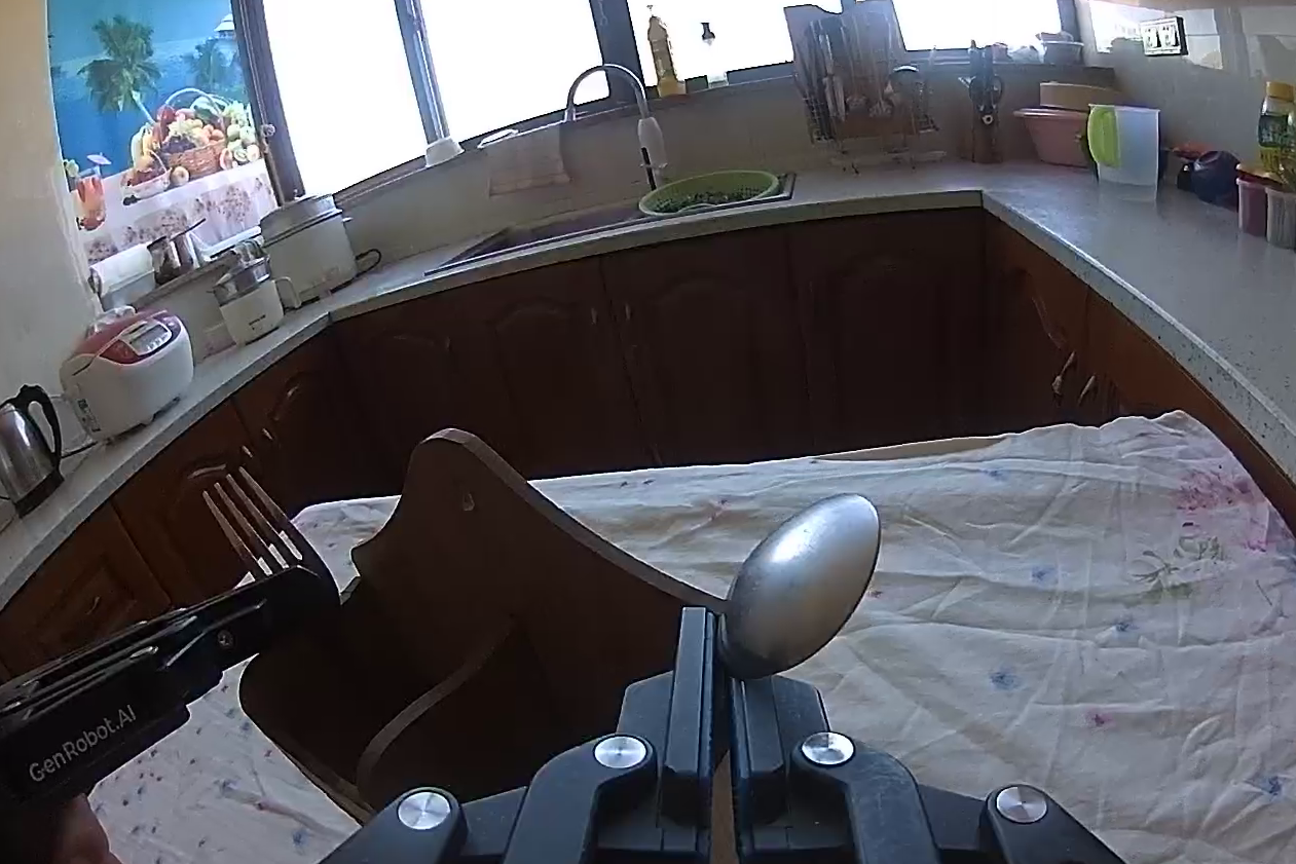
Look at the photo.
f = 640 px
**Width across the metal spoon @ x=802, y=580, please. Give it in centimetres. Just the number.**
2.0

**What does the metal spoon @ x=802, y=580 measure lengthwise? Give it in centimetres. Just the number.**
3.8

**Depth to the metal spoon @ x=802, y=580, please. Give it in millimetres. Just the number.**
103

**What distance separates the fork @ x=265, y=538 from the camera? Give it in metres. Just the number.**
0.162

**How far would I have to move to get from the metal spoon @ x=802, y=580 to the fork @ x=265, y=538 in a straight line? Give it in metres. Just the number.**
0.165

